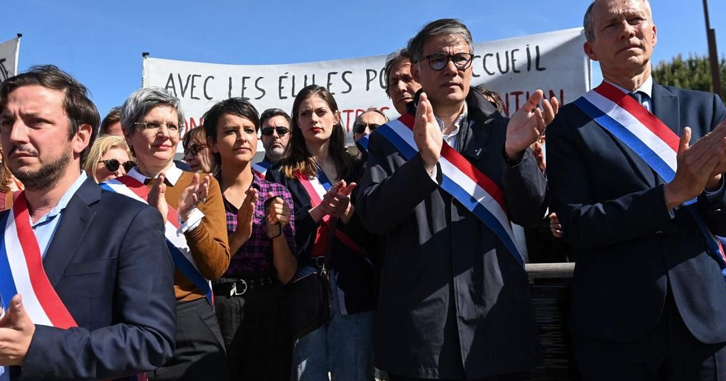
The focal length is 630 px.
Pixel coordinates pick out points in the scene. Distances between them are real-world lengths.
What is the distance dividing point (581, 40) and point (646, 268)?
4.34 metres

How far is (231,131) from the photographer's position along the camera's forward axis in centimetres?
348

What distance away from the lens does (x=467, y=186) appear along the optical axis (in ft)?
8.93

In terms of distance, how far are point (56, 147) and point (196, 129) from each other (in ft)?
9.28

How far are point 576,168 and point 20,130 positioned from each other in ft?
6.71

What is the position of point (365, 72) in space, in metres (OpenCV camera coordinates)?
(0.03, -1.30, 6.99)

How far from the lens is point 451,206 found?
2751 mm

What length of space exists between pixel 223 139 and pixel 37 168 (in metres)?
1.52

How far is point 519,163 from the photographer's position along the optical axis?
2.57 metres

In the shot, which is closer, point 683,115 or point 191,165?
point 683,115

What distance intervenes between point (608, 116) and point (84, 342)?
2087 millimetres

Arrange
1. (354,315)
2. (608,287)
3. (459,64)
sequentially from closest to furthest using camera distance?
(608,287) < (459,64) < (354,315)

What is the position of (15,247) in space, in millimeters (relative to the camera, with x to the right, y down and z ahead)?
(-1061, 175, 1898)

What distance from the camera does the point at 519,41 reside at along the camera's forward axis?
642 centimetres

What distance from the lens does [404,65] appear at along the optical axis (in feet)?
14.1

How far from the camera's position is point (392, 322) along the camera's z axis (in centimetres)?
267

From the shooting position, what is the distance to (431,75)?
294 cm

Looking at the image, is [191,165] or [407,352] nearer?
[407,352]

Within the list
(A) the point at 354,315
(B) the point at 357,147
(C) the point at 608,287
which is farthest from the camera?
(B) the point at 357,147

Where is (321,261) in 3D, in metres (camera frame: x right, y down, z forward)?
(-0.24, 0.40, 3.60)

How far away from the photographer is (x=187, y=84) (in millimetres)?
7402

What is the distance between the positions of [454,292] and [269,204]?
1090 mm

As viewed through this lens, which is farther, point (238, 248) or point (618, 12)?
point (238, 248)
